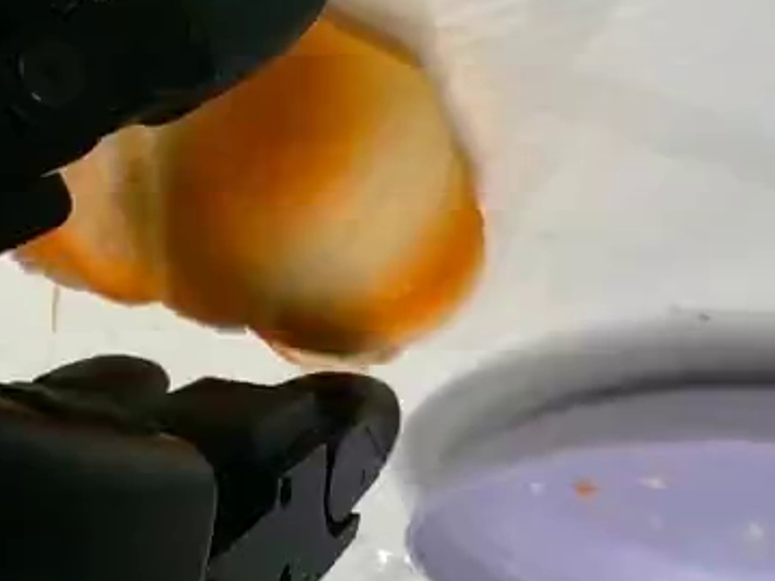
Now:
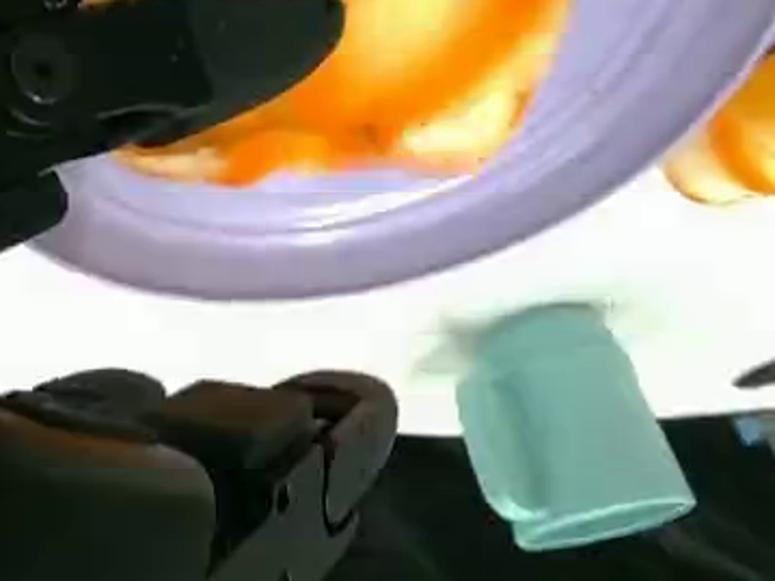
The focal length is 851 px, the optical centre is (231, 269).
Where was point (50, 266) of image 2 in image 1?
[392, 545]
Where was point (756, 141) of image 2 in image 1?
out of view
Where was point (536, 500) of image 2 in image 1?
out of view
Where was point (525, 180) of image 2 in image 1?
out of view
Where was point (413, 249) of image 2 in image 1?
out of view
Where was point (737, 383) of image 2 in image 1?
out of view
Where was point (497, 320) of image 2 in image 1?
out of view
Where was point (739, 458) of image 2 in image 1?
out of view
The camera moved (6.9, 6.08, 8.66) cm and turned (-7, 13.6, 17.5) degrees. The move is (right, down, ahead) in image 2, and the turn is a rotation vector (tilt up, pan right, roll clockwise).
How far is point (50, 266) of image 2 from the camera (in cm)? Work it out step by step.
Match in image 1: (392, 545)
Lens distortion: small
With the camera's turn undone = (392, 545) rotated by (7, -13.6, -17.5) degrees = (245, 402)
Disparity in x = 245 - 50 = 195 px
Pixels from centre = 245 - 231 = 14 px
Depth = (focal length * move right - pixels from centre * move ahead) / disparity = (851 * 6.9 - 14 * 8.66) / 195 = (5871.9 - 121.24) / 195 = 5750.66 / 195 = 29.5 cm
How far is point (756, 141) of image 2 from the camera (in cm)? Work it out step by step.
Match in image 1: out of view, so can't triangulate
Estimated depth ≈ 24.9 cm
